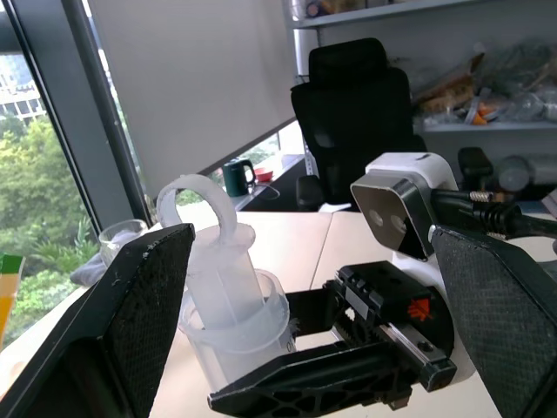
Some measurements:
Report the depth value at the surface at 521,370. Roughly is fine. 64 millimetres.
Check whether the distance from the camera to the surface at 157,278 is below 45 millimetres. Nope.
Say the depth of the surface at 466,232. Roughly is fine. 90 millimetres.
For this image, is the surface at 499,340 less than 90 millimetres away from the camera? Yep.
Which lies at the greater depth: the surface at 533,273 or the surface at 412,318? The surface at 412,318.
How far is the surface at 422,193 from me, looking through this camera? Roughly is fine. 145 millimetres.
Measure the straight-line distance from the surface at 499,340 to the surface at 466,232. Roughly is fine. 29 millimetres.
